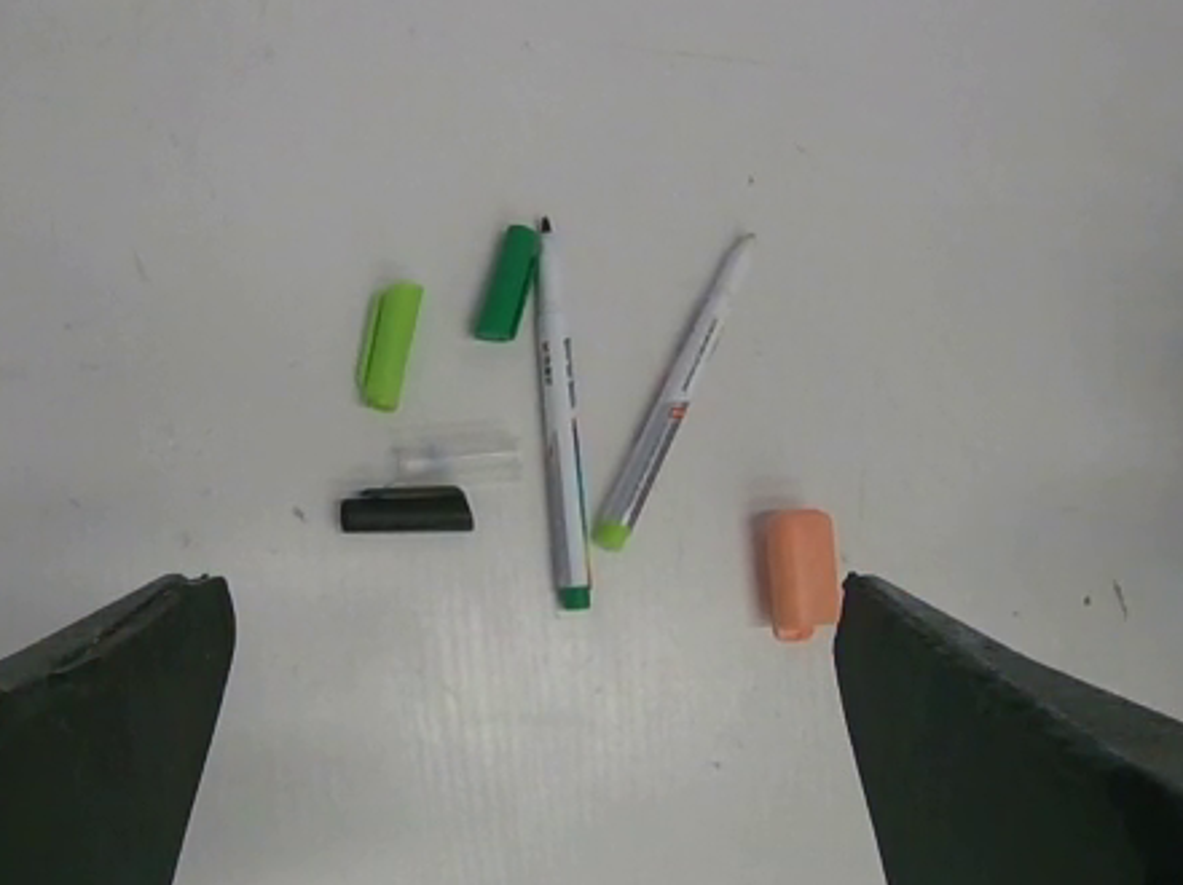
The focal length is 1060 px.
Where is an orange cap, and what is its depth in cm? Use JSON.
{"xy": [800, 535], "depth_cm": 35.8}
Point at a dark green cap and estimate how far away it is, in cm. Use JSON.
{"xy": [519, 248], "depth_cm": 35.4}
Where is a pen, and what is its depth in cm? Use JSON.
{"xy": [621, 508], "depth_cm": 35.2}
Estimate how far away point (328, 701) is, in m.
0.321
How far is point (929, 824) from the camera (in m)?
0.113
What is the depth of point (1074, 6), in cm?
45.5
